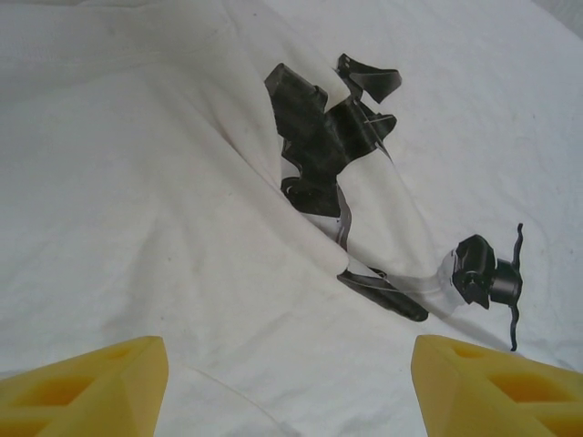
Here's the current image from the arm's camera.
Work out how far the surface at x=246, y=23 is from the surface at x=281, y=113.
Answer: approx. 53 mm
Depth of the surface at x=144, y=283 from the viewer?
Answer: approx. 173 mm
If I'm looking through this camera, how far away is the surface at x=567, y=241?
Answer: approx. 387 mm
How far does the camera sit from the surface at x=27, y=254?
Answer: approx. 150 mm
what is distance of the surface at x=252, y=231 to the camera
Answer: approx. 201 mm
